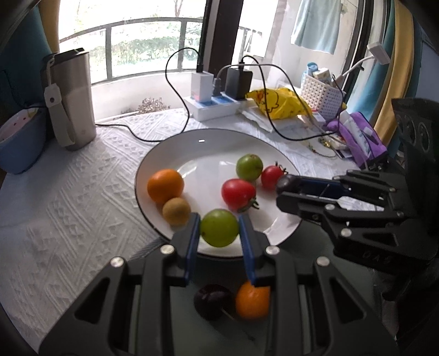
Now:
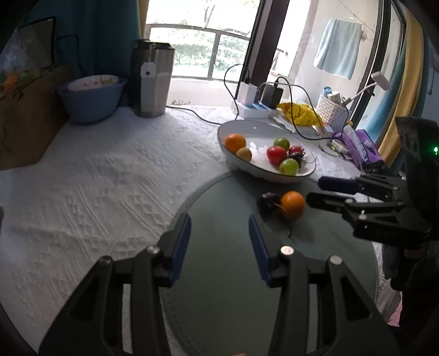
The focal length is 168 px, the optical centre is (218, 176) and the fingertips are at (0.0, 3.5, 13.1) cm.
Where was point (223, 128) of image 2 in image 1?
[155, 153]
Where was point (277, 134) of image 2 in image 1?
[244, 144]
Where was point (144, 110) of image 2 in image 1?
[63, 145]
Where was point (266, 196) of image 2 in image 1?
[208, 297]
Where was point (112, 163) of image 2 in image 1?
[32, 237]
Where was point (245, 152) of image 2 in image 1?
[175, 209]
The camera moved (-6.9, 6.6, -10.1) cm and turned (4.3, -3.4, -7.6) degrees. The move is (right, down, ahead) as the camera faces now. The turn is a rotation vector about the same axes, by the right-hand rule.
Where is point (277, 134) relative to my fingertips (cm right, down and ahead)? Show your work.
In image 1: (244, 144)
Lens distortion: too large to triangulate
Depth ≈ 32.7 cm
Right of the camera ≈ 12.4 cm
Down from the camera ≈ -8.7 cm
Offset = (right, down, depth) − fingertips = (12.4, -8.7, 32.7) − (0.0, 3.5, 13.1) = (12.4, -12.2, 19.6) cm
Would the fingertips close on that exact spot? no
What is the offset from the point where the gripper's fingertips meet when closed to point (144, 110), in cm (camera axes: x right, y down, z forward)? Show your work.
In image 1: (63, 145)
Lens distortion: too large to triangulate
Depth ≈ 28.8 cm
Right of the camera ≈ -14.4 cm
Down from the camera ≈ -13.0 cm
Offset = (right, down, depth) − fingertips = (-14.4, -13.0, 28.8) − (0.0, 3.5, 13.1) = (-14.4, -16.5, 15.7) cm
Would the fingertips close on that exact spot? no
